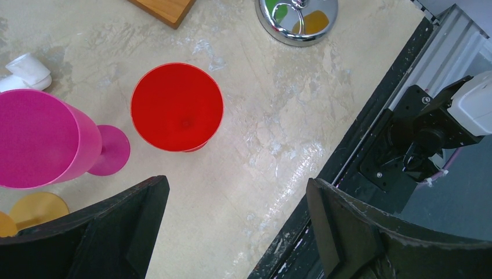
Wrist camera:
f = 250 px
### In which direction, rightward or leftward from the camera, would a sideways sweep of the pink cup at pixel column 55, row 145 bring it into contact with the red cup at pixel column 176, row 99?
rightward

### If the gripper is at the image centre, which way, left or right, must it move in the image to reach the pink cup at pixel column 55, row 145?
left

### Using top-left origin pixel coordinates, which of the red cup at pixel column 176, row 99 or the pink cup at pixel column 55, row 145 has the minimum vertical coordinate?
the red cup

